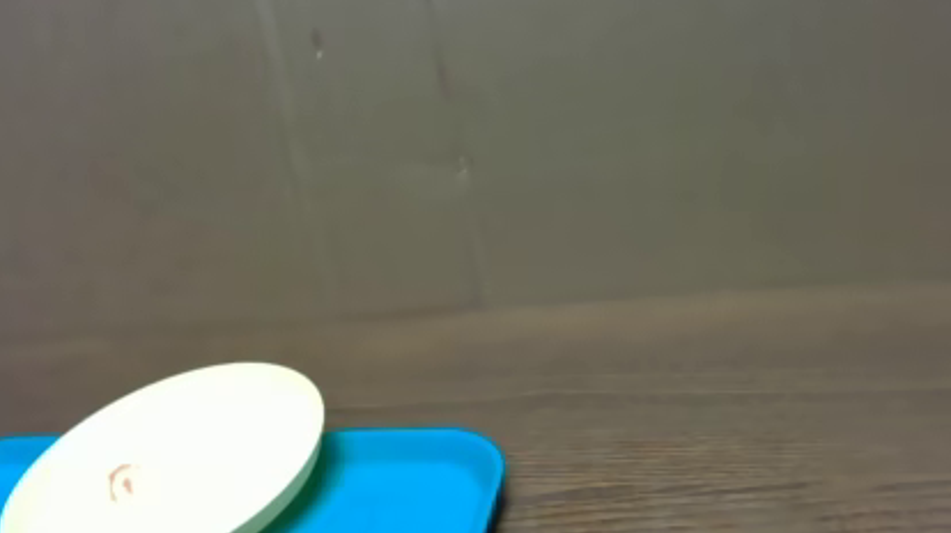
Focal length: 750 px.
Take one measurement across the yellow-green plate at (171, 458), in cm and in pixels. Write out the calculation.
Real span ≈ 18.5 cm
Edges: (3, 513), (322, 427)
Span in pixels = √((322 − 3)² + (513 − 427)²) = 330 px
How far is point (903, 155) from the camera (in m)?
0.540
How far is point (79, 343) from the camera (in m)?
0.730
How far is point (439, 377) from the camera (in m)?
0.551
